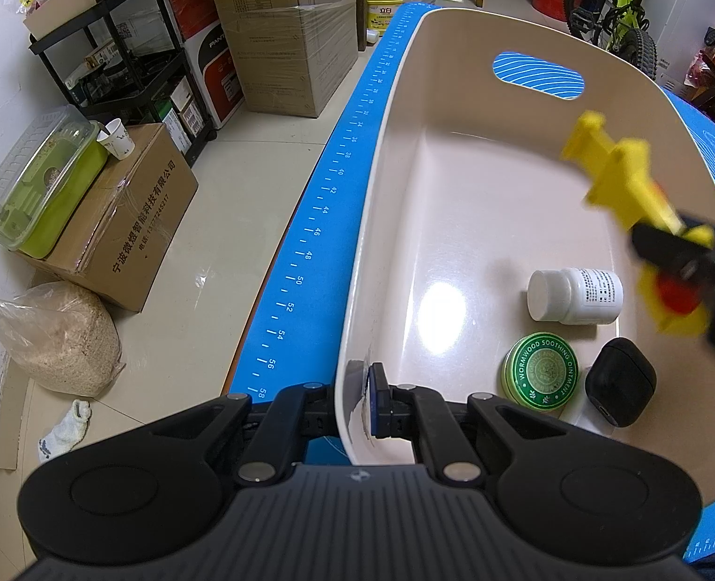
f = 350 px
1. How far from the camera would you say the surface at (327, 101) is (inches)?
about 37.2 inches
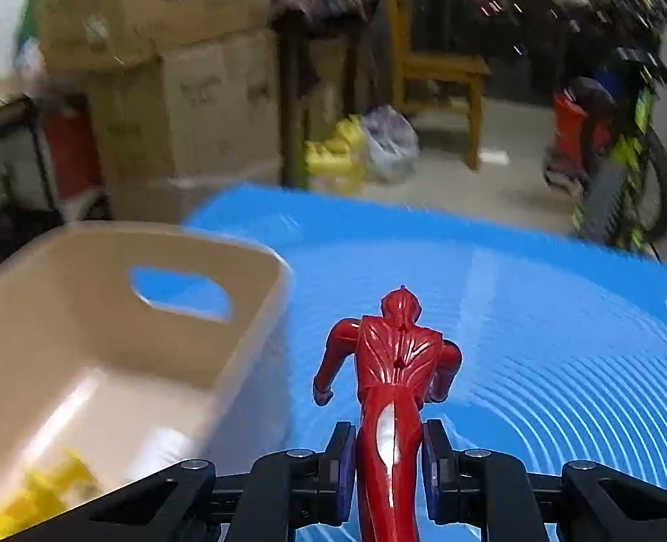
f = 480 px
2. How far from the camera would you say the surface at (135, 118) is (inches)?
about 33.6 inches
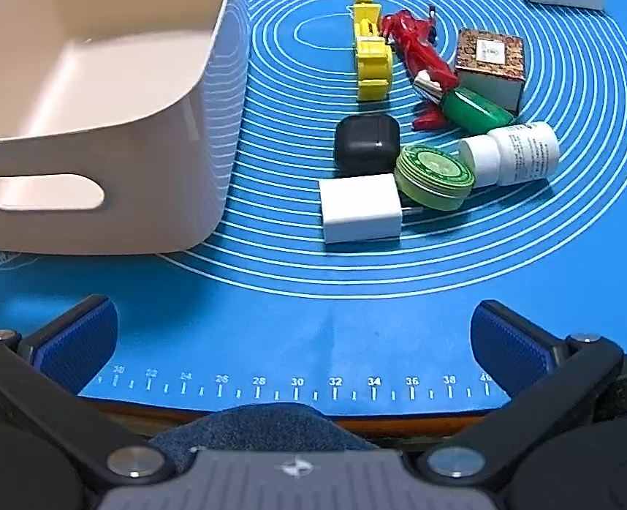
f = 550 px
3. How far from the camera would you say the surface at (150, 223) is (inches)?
about 11.4 inches
